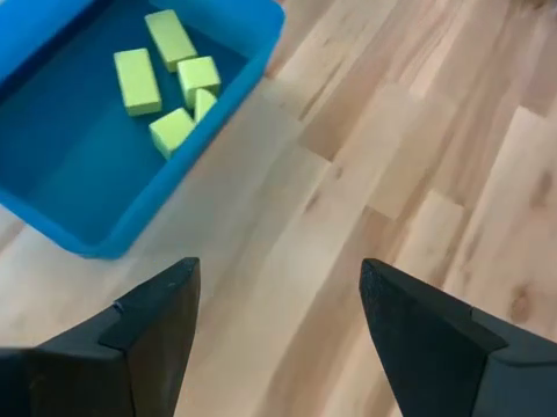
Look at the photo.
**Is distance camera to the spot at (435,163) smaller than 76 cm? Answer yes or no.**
yes

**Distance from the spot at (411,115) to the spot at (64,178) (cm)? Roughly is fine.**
Best guess: 32 cm.

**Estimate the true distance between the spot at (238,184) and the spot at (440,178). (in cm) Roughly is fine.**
Roughly 19 cm.

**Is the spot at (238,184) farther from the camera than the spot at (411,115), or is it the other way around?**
Looks like the spot at (411,115).

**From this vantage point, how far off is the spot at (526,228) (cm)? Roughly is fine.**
Estimated at 35 cm.

